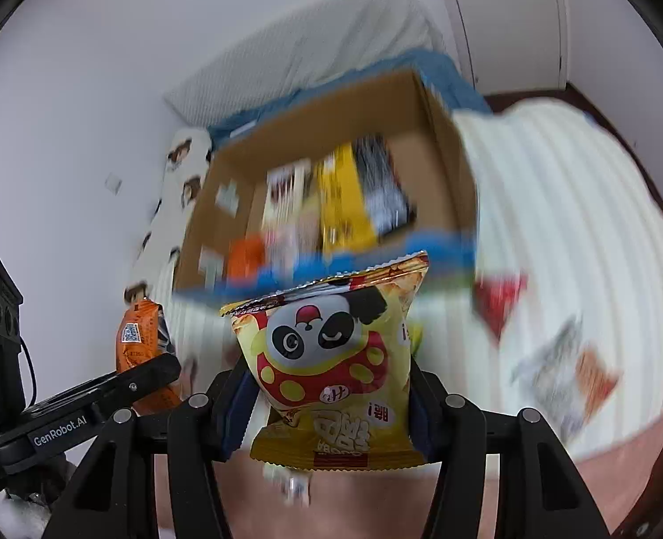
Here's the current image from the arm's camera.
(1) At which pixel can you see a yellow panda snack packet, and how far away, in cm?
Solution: (x=332, y=366), 8.1 cm
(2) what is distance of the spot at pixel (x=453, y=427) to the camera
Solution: 6.2 cm, roughly.
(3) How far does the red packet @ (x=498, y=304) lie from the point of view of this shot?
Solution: It's 20.9 cm away.
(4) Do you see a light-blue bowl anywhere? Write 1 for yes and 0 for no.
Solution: 0
